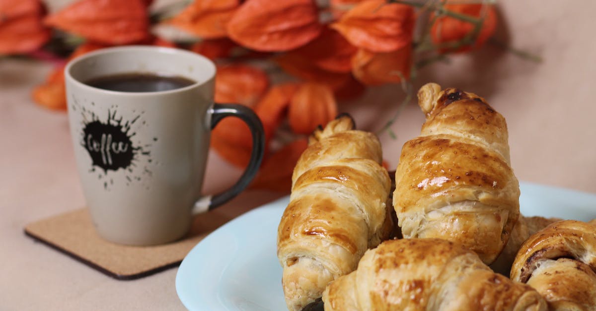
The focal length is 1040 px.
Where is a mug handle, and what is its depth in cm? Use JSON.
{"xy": [254, 154], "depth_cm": 61.0}
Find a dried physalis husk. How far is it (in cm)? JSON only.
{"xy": [382, 66], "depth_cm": 67.9}
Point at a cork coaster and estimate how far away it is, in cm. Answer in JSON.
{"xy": [115, 255], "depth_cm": 59.0}
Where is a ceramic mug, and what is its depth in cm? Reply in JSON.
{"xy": [148, 142], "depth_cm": 57.1}
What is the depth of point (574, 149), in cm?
70.6
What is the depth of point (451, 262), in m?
0.451
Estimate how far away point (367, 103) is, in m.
0.794
